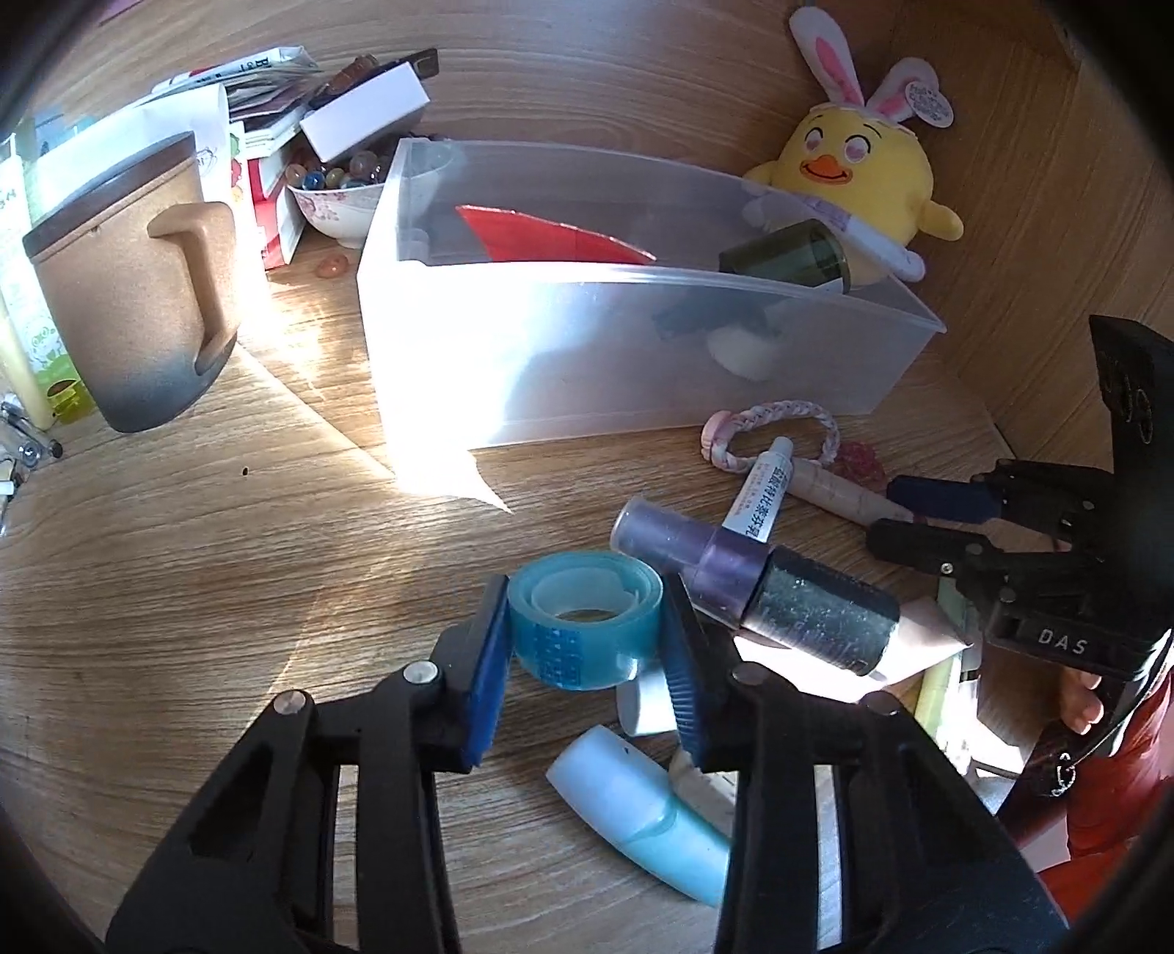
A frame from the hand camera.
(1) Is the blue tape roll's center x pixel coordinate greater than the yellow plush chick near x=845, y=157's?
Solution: no
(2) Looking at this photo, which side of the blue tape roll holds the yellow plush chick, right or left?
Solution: right
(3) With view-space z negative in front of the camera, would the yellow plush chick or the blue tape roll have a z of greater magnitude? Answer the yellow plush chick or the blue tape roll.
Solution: the yellow plush chick
